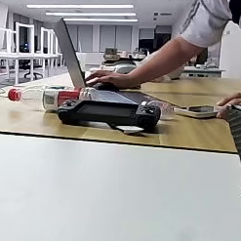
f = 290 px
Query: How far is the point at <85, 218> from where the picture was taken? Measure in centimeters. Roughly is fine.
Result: The camera is 25 centimeters from the point at <85, 218>.
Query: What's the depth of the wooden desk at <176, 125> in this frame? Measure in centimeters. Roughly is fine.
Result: I'd estimate 55 centimeters.
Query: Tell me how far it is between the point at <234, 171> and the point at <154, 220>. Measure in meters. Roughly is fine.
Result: Approximately 0.15 meters.
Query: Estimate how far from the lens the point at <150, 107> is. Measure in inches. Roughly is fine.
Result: Estimated at 21 inches.
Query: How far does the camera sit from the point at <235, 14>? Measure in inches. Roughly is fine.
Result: That's 33 inches.
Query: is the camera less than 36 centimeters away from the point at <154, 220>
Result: Yes.
